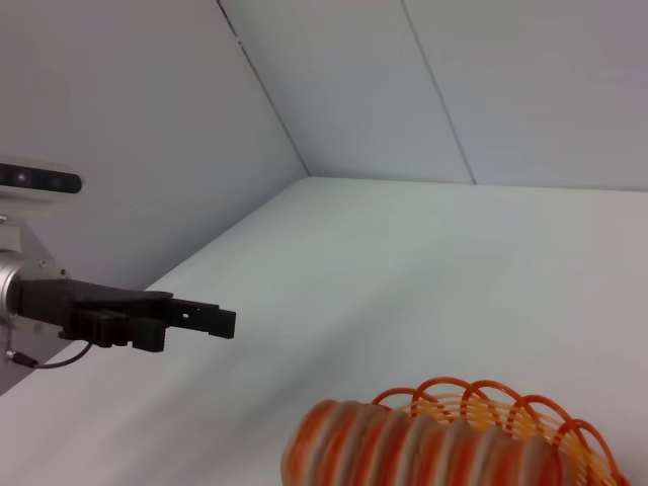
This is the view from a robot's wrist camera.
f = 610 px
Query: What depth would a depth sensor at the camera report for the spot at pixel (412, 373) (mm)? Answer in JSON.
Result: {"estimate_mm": 462}
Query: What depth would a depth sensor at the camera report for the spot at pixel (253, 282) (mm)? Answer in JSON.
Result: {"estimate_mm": 746}
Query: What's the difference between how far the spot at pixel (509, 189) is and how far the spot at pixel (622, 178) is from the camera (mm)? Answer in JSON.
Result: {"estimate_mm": 107}
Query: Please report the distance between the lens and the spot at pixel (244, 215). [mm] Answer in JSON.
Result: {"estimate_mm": 1004}
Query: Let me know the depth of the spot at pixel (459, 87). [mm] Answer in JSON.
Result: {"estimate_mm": 609}
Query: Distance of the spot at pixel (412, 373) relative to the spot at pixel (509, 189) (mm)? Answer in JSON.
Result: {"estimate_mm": 258}
